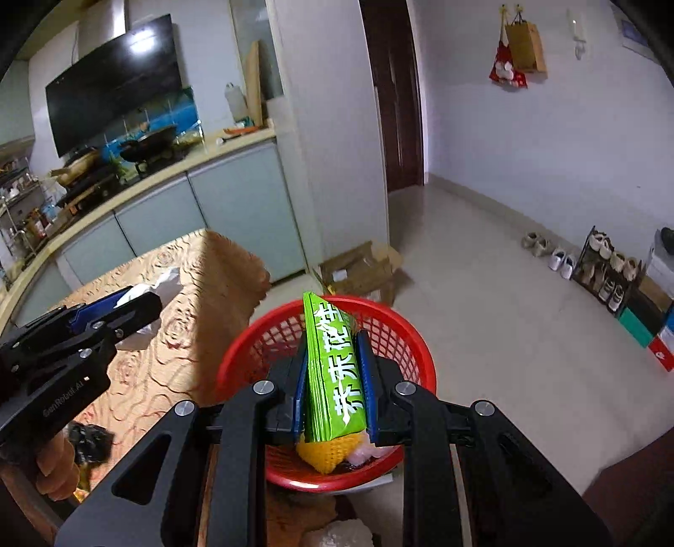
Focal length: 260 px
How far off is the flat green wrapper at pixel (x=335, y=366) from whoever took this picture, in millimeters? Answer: 88 millimeters.
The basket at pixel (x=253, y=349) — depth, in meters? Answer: 0.267 meters.
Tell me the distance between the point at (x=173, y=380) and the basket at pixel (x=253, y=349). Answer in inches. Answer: 3.9 inches.
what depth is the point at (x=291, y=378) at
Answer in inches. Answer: 3.3 inches.
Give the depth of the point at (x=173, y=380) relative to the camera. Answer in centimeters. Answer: 21.9 centimeters.
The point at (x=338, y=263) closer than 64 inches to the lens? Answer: Yes.
